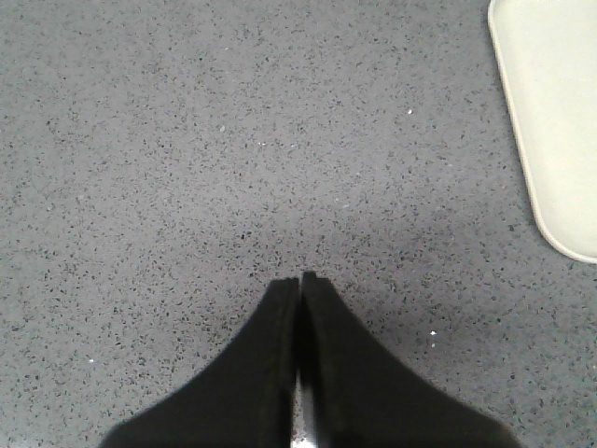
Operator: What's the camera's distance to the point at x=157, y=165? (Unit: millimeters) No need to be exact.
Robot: 357 millimetres.
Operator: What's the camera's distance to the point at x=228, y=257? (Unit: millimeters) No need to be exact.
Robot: 325 millimetres.
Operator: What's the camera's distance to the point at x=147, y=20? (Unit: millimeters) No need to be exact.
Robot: 405 millimetres.
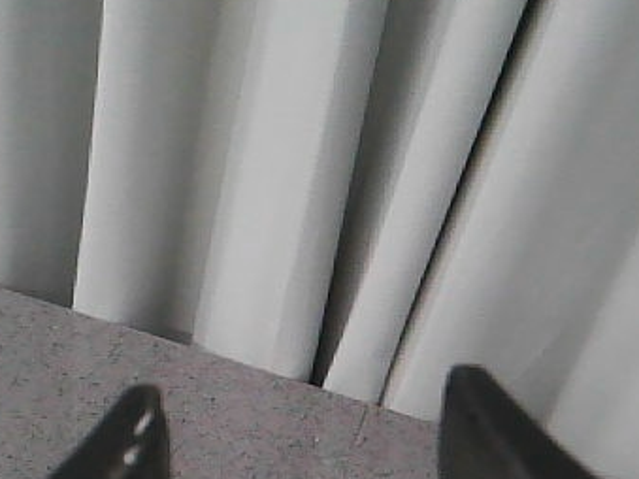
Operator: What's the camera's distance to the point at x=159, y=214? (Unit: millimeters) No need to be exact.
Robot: 654 millimetres.
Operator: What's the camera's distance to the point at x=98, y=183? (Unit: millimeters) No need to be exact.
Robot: 636 millimetres.
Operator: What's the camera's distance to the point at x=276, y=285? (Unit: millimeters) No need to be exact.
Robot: 639 millimetres.
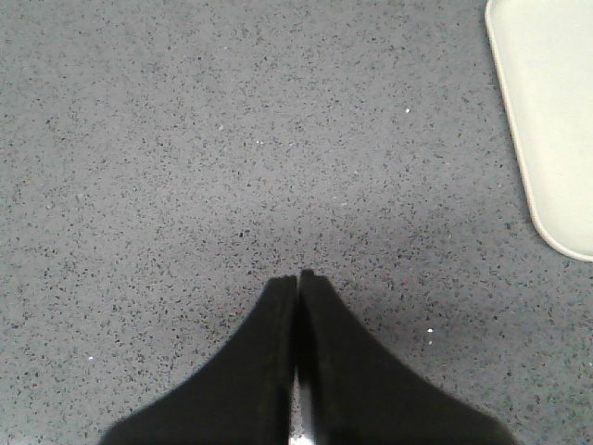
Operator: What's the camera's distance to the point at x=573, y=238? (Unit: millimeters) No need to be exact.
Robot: 295 millimetres.
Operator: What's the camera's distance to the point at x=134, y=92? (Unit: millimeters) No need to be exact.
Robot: 382 millimetres.
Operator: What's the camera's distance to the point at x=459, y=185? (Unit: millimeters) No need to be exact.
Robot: 318 millimetres.
